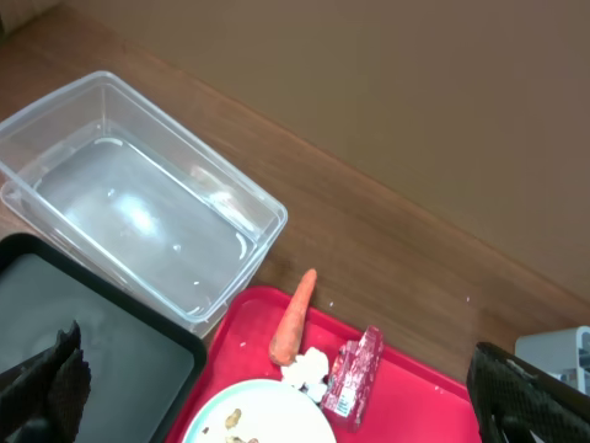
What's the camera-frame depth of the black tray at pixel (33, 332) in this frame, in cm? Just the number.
43.4

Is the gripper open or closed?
The gripper is open, with its black fingers wide apart.

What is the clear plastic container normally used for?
It is normally used for storing or holding things, such as food.

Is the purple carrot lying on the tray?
There is a carrot on the tray, but it is orange, not purple.

